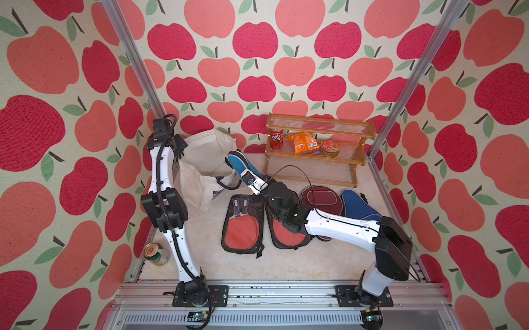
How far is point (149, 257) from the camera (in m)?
0.745
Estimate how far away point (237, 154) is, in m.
0.699
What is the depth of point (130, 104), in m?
0.824
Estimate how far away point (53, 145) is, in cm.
52.2
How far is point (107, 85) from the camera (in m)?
0.704
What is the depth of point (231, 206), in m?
0.974
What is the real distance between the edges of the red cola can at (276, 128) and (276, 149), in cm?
11.3
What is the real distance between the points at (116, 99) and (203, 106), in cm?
37.6
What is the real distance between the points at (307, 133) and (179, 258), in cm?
79.0
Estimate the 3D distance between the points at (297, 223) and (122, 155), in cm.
70.4
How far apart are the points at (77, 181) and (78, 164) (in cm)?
4.9
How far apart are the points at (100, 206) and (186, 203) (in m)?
0.357
